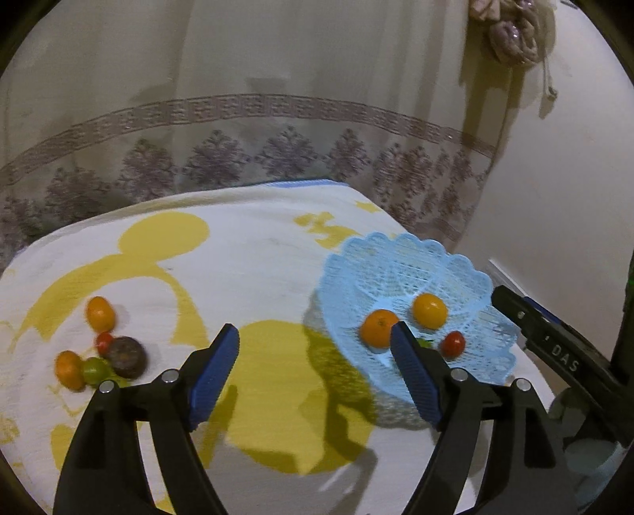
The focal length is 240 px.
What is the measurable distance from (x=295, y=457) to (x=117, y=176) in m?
0.517

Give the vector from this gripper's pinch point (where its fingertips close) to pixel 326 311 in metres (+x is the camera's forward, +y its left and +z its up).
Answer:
(0.060, -0.010, -0.004)

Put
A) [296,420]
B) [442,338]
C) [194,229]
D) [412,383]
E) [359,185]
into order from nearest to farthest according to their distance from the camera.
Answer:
1. [412,383]
2. [296,420]
3. [442,338]
4. [194,229]
5. [359,185]

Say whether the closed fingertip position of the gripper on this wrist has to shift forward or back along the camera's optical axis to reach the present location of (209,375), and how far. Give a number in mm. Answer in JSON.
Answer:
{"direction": "back", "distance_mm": 52}

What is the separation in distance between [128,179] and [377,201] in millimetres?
563

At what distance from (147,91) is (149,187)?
20.1 centimetres

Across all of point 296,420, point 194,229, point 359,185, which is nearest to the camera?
point 296,420

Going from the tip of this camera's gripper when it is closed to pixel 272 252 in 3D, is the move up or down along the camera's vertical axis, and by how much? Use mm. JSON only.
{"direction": "up", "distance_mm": 46}

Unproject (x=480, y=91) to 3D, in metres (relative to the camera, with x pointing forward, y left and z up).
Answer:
(0.562, -0.603, 0.618)

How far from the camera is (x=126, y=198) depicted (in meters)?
0.374

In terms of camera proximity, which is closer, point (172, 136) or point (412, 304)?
point (412, 304)

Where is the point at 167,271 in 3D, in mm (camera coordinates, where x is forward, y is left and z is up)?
(262, 180, -11)

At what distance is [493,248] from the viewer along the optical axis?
0.804 m

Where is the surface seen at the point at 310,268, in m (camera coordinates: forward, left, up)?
(0.297, 0.005, -0.008)

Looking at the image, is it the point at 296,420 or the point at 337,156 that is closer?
the point at 296,420

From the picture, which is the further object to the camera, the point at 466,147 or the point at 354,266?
the point at 466,147

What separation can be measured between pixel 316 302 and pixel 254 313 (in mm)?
67

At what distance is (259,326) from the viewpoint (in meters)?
0.232

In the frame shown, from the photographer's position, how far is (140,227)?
318mm

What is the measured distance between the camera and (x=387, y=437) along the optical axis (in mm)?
158

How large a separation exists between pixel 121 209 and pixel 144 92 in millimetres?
216

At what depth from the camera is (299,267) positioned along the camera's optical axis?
297 mm

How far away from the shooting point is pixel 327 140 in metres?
0.511

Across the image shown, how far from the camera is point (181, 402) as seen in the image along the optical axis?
0.062 m

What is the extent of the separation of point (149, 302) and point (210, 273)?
0.082m

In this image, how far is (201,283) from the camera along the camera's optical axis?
0.852 ft

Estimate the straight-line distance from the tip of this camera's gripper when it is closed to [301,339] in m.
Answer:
0.105
